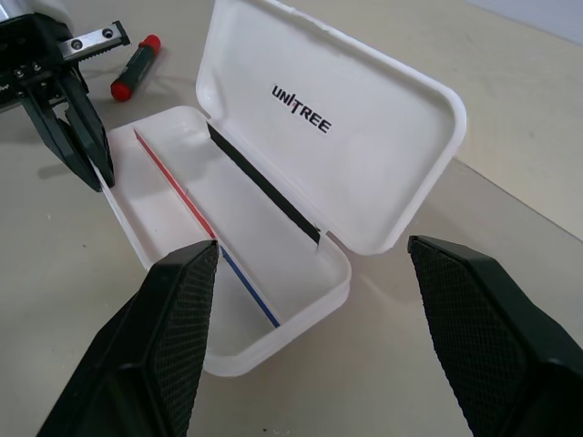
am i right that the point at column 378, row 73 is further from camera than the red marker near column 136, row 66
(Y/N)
N
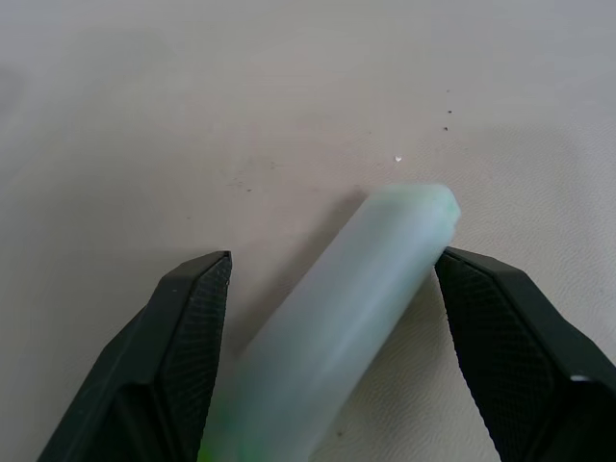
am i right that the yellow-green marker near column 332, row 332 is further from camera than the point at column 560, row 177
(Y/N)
N
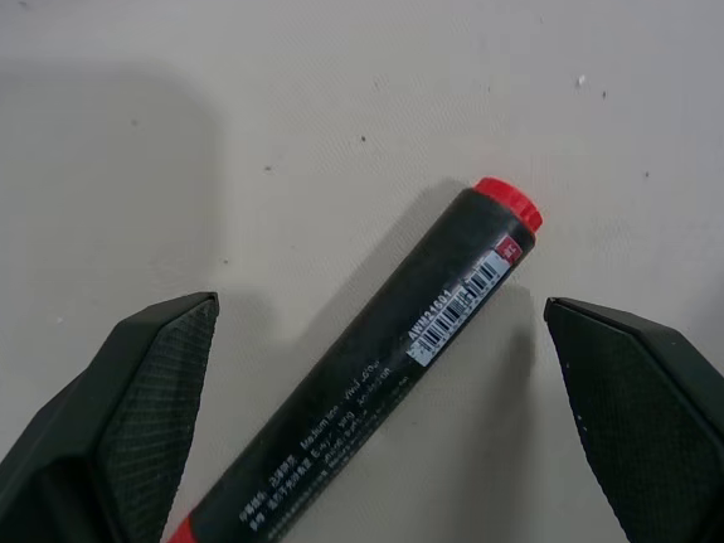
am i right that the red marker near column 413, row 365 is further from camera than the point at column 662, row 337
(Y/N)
Y
